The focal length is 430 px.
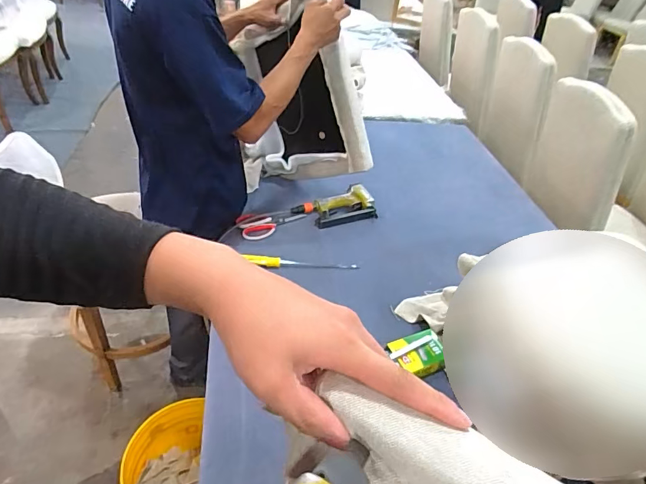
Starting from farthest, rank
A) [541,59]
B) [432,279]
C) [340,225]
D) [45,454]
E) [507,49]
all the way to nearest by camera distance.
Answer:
1. [507,49]
2. [541,59]
3. [45,454]
4. [340,225]
5. [432,279]

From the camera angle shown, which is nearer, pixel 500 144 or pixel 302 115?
pixel 302 115

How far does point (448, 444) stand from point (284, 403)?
106mm

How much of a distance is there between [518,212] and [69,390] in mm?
1644

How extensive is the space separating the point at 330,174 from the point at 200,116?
43.9cm

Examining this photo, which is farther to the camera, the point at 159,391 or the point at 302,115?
the point at 159,391

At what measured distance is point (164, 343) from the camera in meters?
1.48

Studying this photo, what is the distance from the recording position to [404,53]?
2.56 metres

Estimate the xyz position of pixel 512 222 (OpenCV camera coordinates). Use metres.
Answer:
(0.566, -0.059, 1.292)

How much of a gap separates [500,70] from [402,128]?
68.5 centimetres

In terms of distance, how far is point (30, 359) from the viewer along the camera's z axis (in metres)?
1.61

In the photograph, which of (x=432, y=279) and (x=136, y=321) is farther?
(x=136, y=321)

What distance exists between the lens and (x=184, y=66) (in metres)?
0.82

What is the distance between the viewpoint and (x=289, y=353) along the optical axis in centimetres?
27.5

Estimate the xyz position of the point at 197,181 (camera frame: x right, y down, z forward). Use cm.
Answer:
(-30.5, -14.8, 104.9)

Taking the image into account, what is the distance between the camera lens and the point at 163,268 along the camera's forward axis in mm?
296

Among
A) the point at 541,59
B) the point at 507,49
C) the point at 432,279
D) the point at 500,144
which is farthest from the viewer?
the point at 500,144

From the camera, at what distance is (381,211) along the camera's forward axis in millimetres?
1276

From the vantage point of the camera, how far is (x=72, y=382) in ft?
5.14

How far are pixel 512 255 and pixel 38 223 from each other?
0.88 m

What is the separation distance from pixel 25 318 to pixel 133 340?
17.89 inches

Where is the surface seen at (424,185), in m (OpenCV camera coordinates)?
(0.333, -0.186, 1.418)

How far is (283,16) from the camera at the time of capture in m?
1.08
